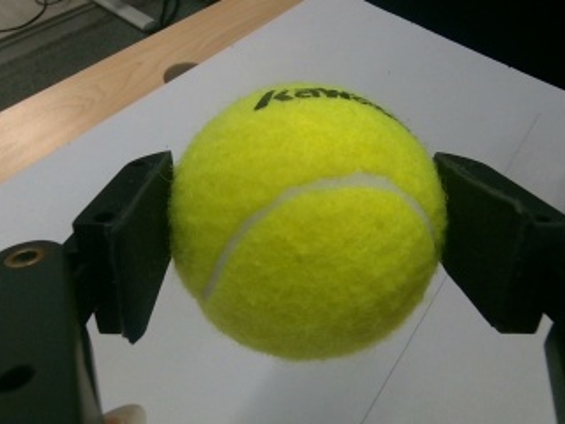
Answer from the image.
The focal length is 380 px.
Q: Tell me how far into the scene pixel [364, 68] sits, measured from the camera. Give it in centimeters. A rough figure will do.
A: 41
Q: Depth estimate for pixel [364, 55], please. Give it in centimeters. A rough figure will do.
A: 43
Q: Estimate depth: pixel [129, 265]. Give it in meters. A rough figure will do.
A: 0.08
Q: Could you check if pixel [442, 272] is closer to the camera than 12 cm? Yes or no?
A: No
